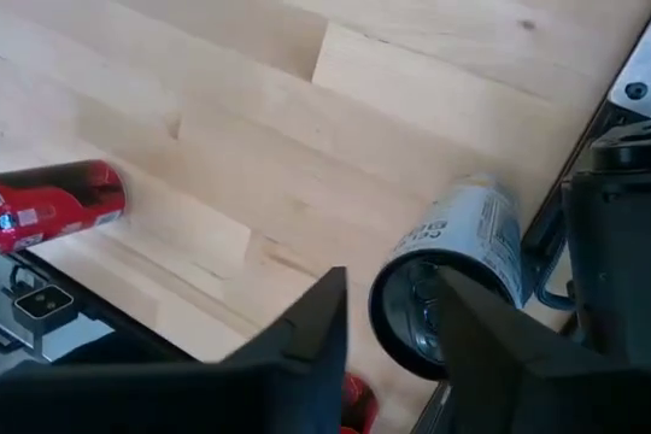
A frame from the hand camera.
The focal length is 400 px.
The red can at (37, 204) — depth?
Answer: 31.5 cm.
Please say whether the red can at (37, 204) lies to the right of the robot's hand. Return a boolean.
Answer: False
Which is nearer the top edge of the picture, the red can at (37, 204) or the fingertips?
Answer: The red can at (37, 204).
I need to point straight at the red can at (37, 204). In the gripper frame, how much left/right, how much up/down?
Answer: 27.2 cm left, then 4.4 cm down.
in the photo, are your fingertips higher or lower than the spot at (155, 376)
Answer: Higher.
